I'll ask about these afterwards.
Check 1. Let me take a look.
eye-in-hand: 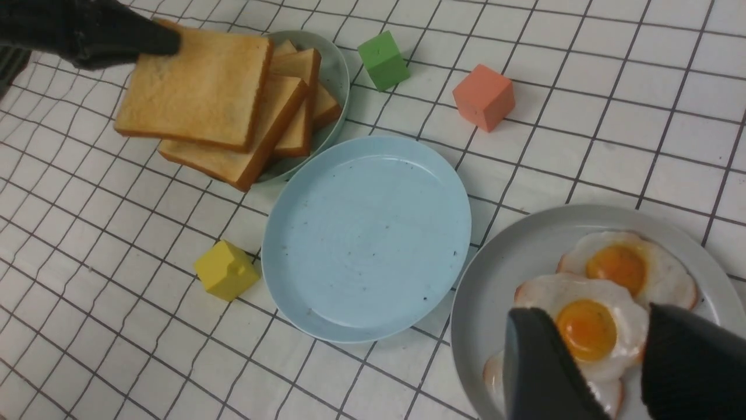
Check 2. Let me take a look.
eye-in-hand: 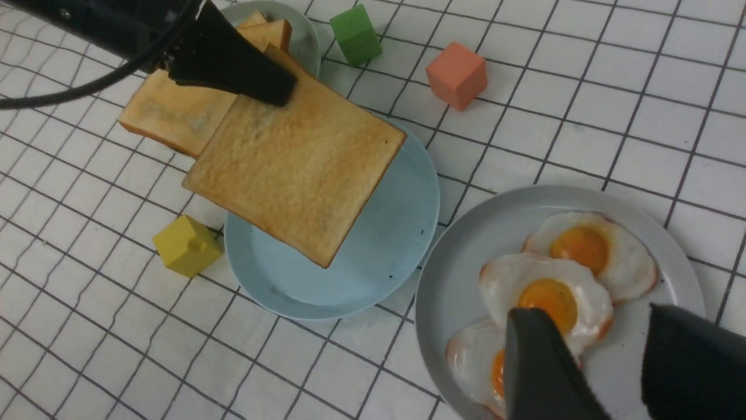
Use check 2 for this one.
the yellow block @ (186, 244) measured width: 5.1 cm
